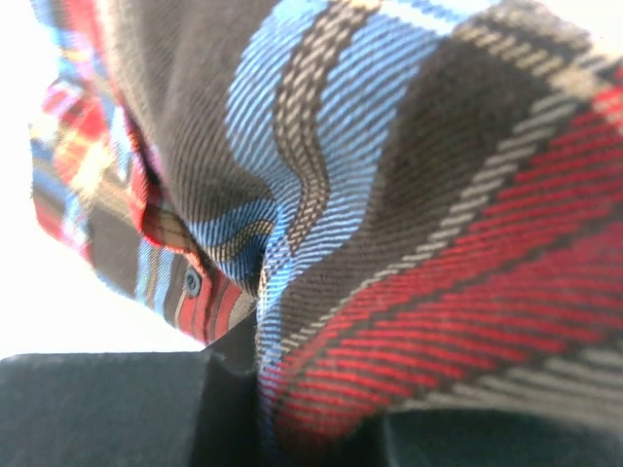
Measured from the camera, point column 115, row 401 is 0.032 m away.
Measured from the camera, the button @ column 192, row 282 is 0.177 m away.
Measured from the camera, point column 18, row 40 is 0.243 m away.
Measured from the camera, point column 201, row 292 is 0.173 m away.
Measured from the camera, point column 196, row 286 is 0.174 m away.
Measured from the camera, point column 198, row 304 is 0.176 m away.
